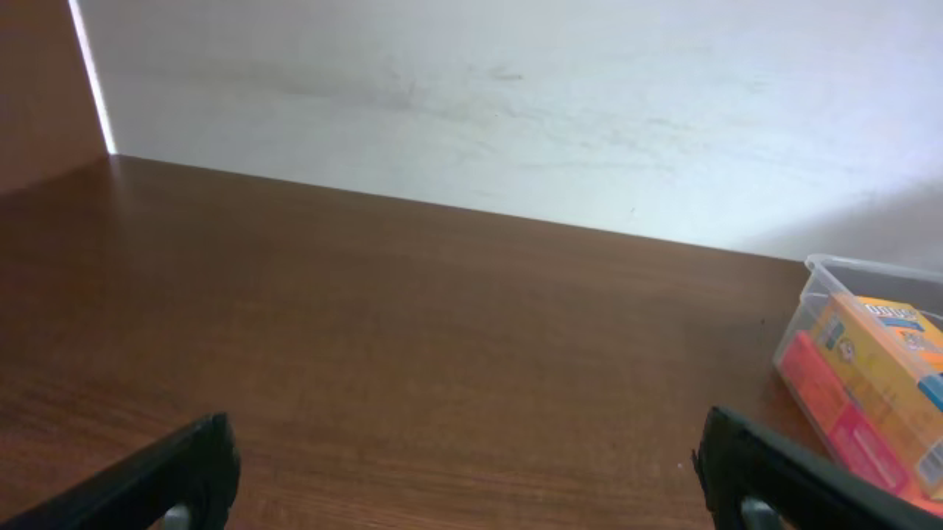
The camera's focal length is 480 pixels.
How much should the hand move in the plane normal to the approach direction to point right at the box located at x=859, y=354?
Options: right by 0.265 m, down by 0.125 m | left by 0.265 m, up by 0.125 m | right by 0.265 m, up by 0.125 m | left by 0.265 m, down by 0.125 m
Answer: right by 0.265 m, down by 0.125 m
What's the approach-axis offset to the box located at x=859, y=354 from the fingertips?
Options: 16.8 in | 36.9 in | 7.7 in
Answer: 7.7 in
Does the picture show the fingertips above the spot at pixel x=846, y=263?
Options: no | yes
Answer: no
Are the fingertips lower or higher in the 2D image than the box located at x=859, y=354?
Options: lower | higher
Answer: lower
